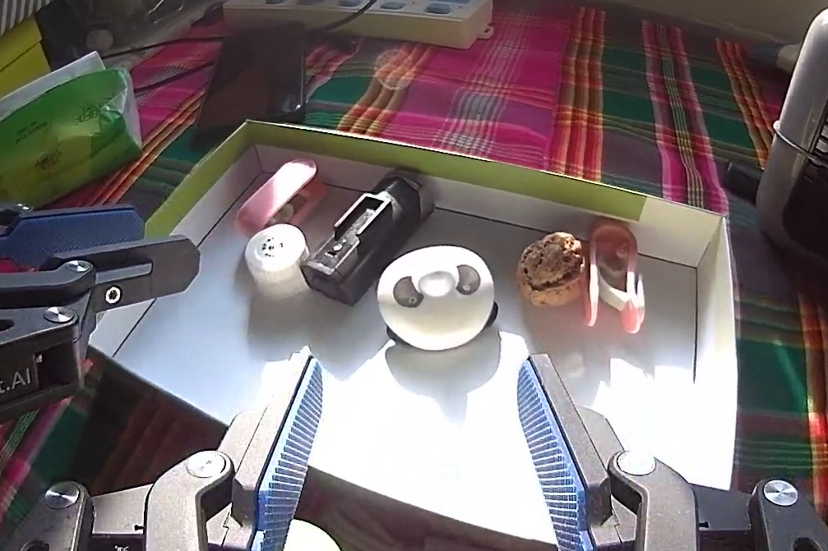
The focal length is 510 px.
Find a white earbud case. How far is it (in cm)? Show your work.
Position in the image: (437, 297)
Opposite edges: (378, 306), (494, 291)
Size in the image = √((494 - 378)² + (306 - 291)²) = 117 px
Real size ≈ 4.5 cm
Distance from the camera = focal length × real size / size in the image = 510 × 4.5 / 117 = 19.6 cm
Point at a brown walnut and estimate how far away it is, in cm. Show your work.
Position in the image: (552, 264)
Opposite edges: (551, 233), (551, 306)
Size in the image = 306 - 233 = 73 px
Real size ≈ 2.9 cm
Distance from the camera = focal length × real size / size in the image = 510 × 2.9 / 73 = 20.3 cm
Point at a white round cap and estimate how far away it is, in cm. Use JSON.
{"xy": [277, 256], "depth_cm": 20.8}
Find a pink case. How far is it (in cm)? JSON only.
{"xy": [279, 195], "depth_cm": 22.9}
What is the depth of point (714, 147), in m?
0.283
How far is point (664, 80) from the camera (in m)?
0.343
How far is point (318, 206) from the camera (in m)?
0.254
